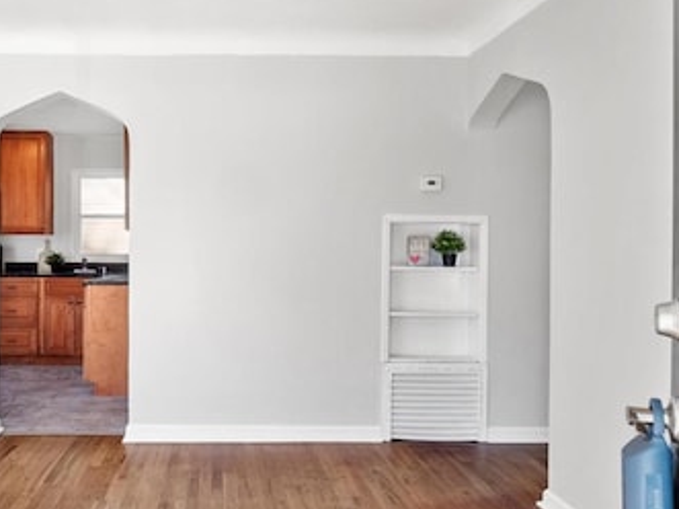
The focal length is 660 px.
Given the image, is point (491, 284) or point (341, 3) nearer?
point (341, 3)

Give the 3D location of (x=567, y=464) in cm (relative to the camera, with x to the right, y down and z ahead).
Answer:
(100, 95, 323)

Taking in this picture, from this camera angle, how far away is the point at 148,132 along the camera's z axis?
4011 mm

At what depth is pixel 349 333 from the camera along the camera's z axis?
13.9 ft

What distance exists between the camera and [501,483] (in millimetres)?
3675

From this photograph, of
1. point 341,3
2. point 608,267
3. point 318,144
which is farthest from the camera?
point 318,144

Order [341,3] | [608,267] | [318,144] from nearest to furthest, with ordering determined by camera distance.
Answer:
[608,267] → [341,3] → [318,144]

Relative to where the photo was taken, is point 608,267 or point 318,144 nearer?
point 608,267

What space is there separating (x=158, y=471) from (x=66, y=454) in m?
0.64

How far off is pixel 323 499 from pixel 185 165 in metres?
2.12

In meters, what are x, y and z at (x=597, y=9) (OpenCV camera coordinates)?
(1.05, -1.02, 3.01)

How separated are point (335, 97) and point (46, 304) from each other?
392cm

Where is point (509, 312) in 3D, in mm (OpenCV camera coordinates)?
(1032, 369, 4416)

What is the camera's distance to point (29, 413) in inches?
177

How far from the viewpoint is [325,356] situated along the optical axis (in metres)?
4.21

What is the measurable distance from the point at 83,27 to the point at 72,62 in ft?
0.97

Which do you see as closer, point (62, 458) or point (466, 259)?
point (62, 458)

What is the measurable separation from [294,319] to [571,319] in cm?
164

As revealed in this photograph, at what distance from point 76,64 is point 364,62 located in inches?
71.0

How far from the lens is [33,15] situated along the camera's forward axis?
3.48 m

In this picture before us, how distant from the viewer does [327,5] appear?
11.8 feet

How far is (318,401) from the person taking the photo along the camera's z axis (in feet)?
13.8

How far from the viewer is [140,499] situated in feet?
10.1
